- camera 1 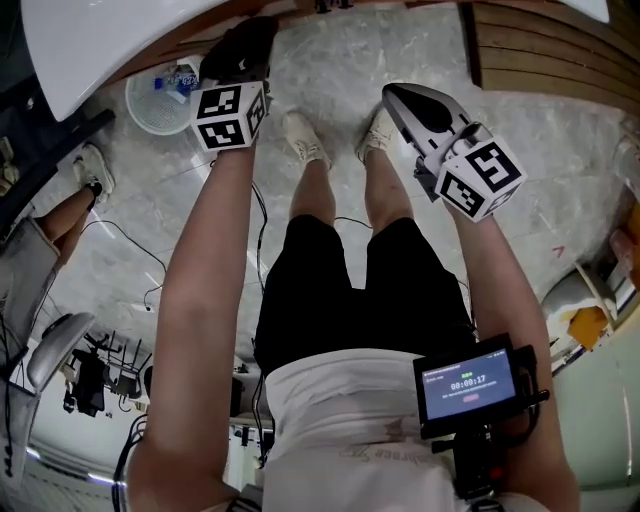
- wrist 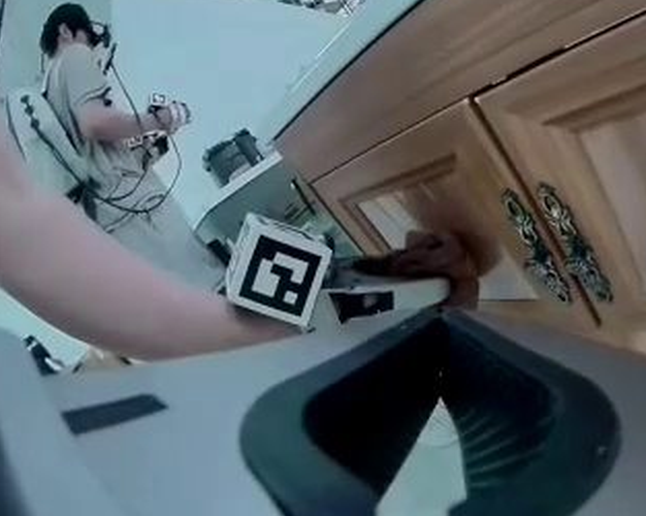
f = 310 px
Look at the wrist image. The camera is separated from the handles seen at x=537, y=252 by 21.7 centimetres.
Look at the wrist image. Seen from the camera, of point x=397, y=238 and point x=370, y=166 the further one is point x=397, y=238.
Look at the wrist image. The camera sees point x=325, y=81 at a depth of 24.7 centimetres.
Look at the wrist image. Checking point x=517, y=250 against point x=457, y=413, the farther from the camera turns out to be point x=517, y=250.
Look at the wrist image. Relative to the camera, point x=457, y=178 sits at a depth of 22.5 centimetres.
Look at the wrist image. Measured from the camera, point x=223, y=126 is 345.8 centimetres away.
